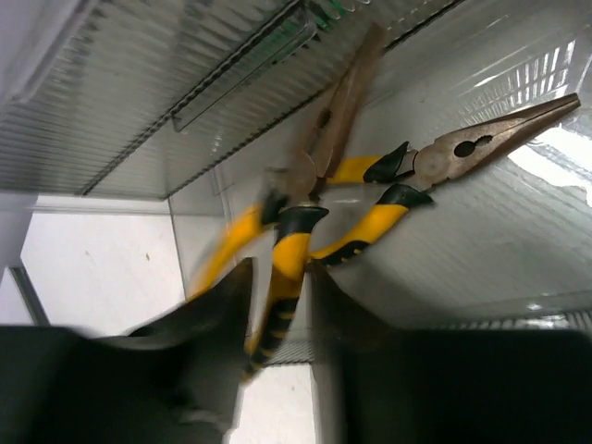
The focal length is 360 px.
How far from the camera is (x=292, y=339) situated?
246 millimetres

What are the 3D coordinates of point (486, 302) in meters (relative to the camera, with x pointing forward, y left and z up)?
(0.174, -0.092, -0.036)

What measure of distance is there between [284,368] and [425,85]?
0.641 ft

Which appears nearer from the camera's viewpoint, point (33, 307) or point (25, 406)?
point (25, 406)

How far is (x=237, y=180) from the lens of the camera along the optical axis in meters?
0.27

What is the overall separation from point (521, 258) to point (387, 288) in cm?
6.8

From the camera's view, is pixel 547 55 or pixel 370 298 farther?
pixel 370 298

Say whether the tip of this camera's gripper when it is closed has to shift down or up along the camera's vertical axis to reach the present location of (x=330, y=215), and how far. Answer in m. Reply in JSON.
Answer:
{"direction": "up", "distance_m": 0.024}

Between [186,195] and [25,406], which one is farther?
[186,195]

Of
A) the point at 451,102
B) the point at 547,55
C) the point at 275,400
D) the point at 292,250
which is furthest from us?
the point at 275,400

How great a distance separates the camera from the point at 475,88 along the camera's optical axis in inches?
6.93

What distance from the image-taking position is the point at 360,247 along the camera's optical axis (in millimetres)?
195

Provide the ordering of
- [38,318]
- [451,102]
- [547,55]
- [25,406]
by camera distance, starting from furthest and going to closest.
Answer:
[38,318] > [451,102] > [547,55] > [25,406]

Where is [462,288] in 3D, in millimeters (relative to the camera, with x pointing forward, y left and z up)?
(180, -83, -30)

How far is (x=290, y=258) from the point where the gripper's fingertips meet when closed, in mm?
23

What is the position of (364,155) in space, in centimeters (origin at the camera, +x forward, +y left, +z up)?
(21.1, -4.0, 4.2)

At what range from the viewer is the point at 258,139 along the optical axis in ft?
0.85

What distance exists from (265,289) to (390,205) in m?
0.11

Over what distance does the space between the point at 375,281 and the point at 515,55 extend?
0.431 ft

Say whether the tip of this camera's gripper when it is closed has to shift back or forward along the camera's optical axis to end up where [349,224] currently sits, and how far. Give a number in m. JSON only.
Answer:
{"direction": "forward", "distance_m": 0.068}

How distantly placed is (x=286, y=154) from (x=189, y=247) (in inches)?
4.87

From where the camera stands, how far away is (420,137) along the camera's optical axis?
0.631 ft

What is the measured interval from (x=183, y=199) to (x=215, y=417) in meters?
0.24

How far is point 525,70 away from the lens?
16.4 centimetres

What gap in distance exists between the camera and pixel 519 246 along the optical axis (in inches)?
6.54

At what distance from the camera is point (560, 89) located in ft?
0.52

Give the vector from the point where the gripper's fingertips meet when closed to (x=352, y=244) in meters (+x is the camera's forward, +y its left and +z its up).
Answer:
(0.046, -0.037, 0.007)
